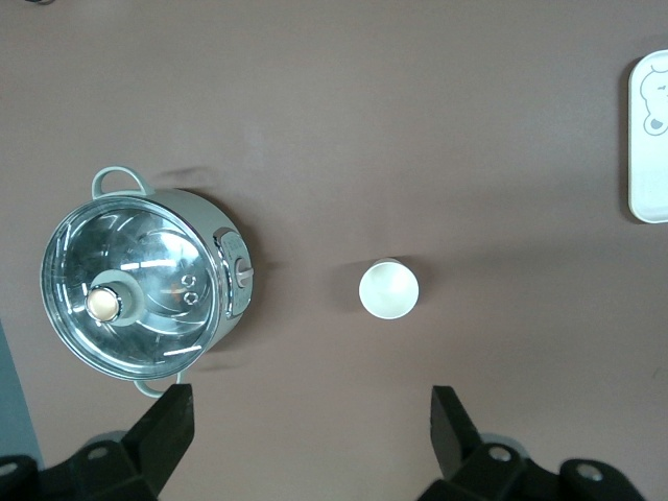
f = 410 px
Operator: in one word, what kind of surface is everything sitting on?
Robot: table
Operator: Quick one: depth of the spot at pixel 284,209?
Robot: The range from the camera to the spot at pixel 284,209 is 60.7cm.
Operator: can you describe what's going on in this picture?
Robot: a pale electric cooking pot with a clear lid sits on the left of a plain greyish-brown surface, with a small round white cup or bowl near the middle. a white rounded object with a cartoon animal drawing is partly visible at the right edge. two black gripper parts reach in from the bottom.
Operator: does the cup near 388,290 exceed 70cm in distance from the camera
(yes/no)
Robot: No
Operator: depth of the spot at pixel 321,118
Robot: The scene depth at the spot at pixel 321,118 is 57.8cm.
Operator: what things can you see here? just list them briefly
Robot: lidded pot, small white cup, white item with cartoon drawing, black gripper parts
